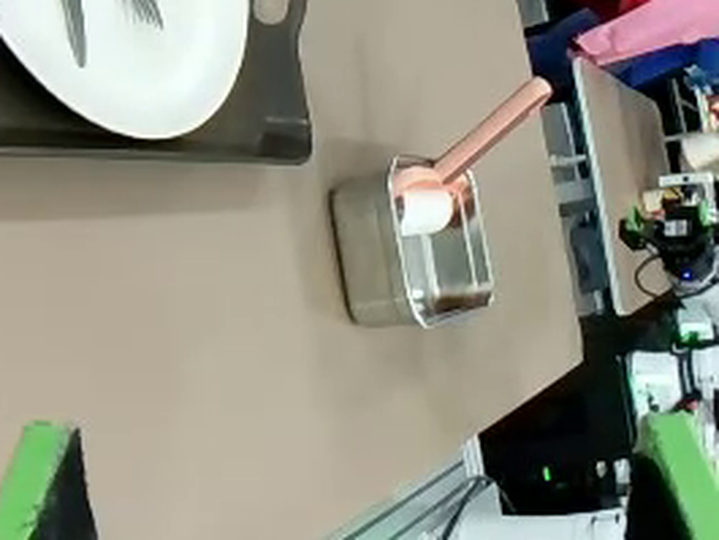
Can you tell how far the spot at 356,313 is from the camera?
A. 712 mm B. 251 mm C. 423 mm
A.
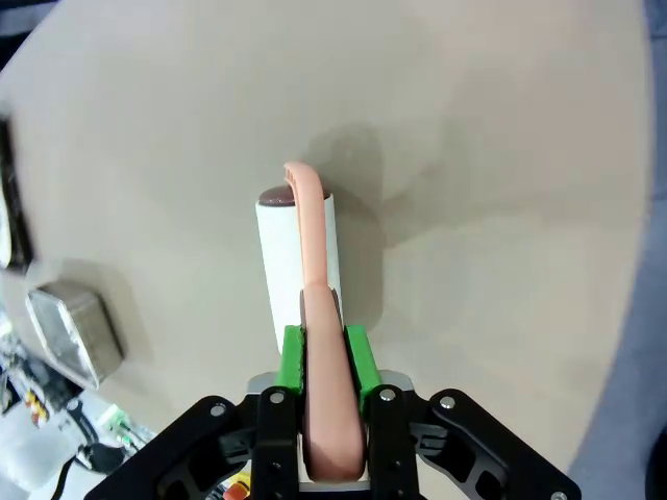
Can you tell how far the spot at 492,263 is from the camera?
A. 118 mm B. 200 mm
B.
